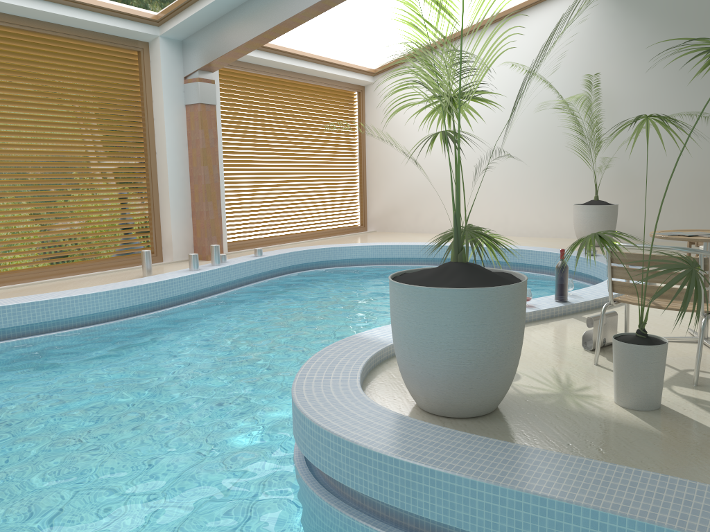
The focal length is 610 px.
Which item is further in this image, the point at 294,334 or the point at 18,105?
the point at 18,105

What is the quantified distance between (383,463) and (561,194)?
9.32 metres

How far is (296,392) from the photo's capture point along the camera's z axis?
3.05 m

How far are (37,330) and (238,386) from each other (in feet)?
8.81

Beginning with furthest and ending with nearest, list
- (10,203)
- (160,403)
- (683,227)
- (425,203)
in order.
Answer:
(10,203) > (425,203) > (683,227) > (160,403)

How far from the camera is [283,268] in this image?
9033 mm

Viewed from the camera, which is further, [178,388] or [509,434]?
[178,388]

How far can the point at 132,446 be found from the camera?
3259 mm

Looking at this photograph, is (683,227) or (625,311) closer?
(625,311)

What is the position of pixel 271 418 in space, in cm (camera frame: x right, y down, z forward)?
(-49, 89, 360)

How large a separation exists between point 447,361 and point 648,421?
0.97m

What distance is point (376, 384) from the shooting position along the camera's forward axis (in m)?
3.37

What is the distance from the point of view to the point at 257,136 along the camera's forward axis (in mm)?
10506

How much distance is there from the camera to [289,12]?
7.41 meters

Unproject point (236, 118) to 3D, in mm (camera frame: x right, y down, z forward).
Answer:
(-1958, -2426, 10125)

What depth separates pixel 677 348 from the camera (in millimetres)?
3941

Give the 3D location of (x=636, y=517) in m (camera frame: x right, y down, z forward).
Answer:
(0.86, 0.77, 1.88)

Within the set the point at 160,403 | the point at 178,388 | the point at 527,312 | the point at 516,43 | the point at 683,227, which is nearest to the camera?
the point at 160,403

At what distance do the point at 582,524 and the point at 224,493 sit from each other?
1.54 meters

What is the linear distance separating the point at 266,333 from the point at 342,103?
313 inches

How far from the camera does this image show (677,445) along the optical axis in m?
2.55

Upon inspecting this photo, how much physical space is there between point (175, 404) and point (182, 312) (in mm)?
2867

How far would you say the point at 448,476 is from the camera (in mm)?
2197
